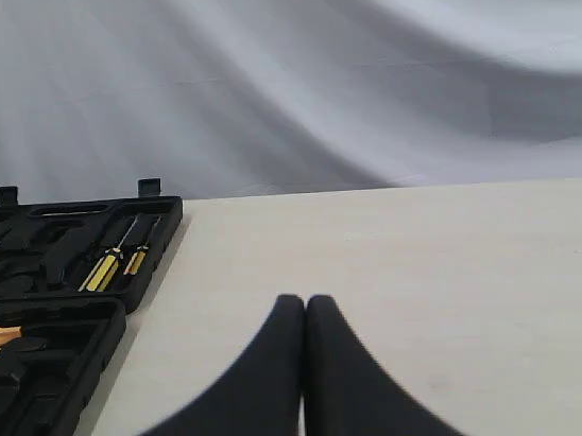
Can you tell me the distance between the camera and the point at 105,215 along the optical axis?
64.1cm

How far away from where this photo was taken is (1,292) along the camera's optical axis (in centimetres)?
51.4

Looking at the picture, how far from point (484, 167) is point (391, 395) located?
44.15 inches

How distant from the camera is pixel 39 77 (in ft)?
3.758

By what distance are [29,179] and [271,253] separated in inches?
36.10

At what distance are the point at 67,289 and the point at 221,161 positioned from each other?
2.327 feet

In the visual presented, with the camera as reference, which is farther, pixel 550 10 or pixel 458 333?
pixel 550 10

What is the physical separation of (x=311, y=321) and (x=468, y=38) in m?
1.043

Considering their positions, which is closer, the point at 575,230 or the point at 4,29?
the point at 575,230

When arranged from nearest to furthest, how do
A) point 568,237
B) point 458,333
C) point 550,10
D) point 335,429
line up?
point 335,429, point 458,333, point 568,237, point 550,10

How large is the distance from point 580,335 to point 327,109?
0.785 meters

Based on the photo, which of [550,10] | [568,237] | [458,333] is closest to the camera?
[458,333]

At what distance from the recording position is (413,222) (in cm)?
61.6

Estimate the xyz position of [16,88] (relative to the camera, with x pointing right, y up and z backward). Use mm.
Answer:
(-608, 288, -1165)

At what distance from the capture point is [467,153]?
111.2 centimetres

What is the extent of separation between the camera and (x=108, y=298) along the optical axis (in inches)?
18.47

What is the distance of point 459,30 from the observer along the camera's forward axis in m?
1.011

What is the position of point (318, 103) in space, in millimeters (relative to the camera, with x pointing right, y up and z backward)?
(58, 246, -1114)

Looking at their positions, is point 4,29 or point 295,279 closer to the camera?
point 295,279

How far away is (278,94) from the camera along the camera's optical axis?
1.116m

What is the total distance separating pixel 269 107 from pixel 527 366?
0.844 metres

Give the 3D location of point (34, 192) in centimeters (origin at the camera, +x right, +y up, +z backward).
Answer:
(-61.7, 6.2, -127.1)

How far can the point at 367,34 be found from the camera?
104.3 centimetres
